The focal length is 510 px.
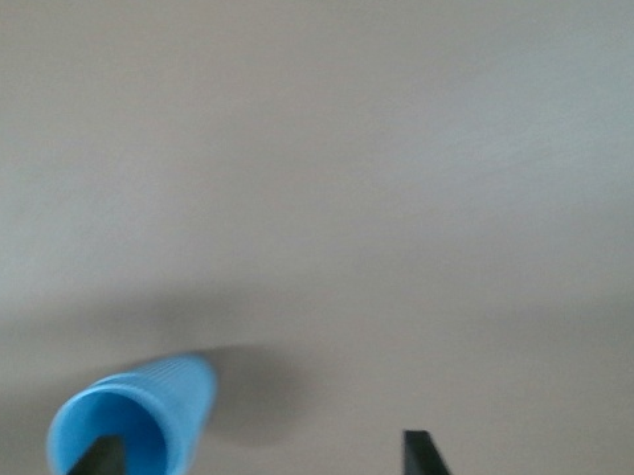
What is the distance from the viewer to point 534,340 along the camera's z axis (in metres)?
0.40

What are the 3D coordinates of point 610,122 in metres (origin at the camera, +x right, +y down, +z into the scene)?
(0.220, -0.086, 0.393)

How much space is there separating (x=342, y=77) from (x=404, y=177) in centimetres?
9.3

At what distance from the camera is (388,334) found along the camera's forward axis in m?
0.41

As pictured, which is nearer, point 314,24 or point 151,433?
point 151,433

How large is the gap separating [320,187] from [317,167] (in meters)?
0.02

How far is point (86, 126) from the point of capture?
0.43 metres

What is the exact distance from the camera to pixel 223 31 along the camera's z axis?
41.4cm

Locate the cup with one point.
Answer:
(138, 430)

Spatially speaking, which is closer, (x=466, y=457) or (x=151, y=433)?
(x=151, y=433)

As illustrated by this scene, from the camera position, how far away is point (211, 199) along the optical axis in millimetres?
421

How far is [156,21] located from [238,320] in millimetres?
254

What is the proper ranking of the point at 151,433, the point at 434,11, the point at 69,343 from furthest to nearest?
the point at 69,343 → the point at 434,11 → the point at 151,433

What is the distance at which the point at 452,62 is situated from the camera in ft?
1.32

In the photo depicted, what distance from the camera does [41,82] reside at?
427 mm

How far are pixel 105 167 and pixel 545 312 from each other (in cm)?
37.7

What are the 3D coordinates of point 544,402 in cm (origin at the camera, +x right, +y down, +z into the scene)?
(18.0, 13.1, 40.6)

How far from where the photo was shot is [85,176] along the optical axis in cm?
42.8
